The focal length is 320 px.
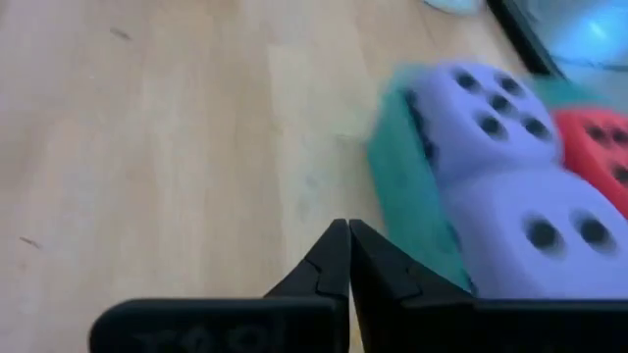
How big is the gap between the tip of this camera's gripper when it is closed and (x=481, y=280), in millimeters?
72

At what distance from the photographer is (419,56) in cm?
32.7

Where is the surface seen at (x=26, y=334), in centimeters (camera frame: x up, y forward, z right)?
(-7.3, 15.7, -13.9)

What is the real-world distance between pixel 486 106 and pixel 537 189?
5.4 cm

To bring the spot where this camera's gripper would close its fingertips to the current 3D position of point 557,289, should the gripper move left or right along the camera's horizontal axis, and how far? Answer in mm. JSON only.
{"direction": "right", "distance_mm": 87}

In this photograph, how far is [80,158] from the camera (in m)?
0.203

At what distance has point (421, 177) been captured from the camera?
17.6cm

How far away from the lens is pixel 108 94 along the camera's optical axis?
22.8 cm

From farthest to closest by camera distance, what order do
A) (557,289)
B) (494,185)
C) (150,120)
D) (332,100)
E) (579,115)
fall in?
(332,100), (150,120), (579,115), (494,185), (557,289)

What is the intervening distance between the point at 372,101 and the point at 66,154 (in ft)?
0.737

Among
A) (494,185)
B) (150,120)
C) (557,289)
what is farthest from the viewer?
(150,120)

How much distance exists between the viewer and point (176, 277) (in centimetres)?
18.3

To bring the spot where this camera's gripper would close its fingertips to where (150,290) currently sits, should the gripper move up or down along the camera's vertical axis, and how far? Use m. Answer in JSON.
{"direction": "down", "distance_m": 0.040}

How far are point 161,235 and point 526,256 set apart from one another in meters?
0.187

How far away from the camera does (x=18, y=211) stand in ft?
0.595

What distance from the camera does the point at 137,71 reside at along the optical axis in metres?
0.243

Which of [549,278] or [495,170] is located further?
[495,170]

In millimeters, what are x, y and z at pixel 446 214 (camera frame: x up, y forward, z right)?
(-15, 159, 64)

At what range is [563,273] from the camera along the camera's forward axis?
134 millimetres

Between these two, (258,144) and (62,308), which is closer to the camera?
(62,308)

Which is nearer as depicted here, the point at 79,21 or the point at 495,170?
the point at 495,170

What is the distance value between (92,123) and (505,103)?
25.8cm

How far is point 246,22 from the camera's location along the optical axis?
29.5 centimetres

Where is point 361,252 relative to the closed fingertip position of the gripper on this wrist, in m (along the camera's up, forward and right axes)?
(0.001, -0.024, 0.001)

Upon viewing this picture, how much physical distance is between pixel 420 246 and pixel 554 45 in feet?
1.236

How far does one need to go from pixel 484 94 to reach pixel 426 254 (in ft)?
0.315

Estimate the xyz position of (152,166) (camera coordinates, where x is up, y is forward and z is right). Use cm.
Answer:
(1.1, 21.0, -10.5)
